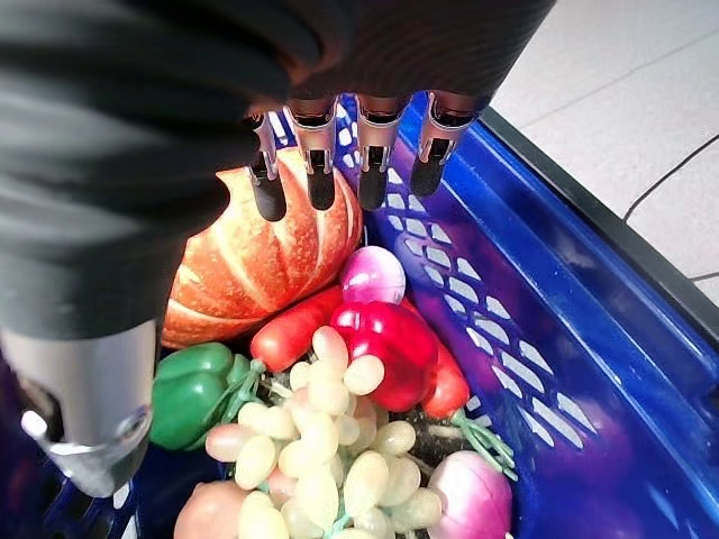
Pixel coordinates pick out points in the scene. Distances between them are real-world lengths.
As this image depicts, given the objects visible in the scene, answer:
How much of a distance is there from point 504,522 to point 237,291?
0.226 meters

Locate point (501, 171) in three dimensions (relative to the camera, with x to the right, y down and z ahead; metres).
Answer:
(0.078, -0.058, 0.177)

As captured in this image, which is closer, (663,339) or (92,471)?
(92,471)

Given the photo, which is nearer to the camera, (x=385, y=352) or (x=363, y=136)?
(x=363, y=136)

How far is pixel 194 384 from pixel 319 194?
154 mm

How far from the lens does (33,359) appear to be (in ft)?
0.188

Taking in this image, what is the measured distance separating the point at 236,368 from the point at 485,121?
0.697 ft

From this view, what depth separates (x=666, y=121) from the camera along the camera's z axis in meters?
0.651

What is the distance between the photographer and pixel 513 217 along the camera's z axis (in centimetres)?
17.8

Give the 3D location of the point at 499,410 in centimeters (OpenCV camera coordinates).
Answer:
(10.6, 8.4, 24.3)

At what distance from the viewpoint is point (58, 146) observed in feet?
0.134

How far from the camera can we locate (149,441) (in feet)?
0.785

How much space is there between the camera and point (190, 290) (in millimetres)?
226

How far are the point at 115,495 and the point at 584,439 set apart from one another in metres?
0.261

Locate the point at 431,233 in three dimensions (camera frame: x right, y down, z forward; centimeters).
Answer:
(5.9, -3.6, 23.7)

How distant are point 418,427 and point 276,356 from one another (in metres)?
0.114

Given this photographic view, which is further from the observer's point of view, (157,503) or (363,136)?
(157,503)

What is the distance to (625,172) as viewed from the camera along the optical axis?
2.028 feet

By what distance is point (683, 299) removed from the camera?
0.447 feet

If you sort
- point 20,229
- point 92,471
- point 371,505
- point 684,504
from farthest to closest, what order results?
point 371,505, point 684,504, point 92,471, point 20,229

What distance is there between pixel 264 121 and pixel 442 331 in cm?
20.6

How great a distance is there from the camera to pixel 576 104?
2.292 ft

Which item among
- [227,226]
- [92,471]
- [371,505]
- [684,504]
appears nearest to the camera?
[92,471]
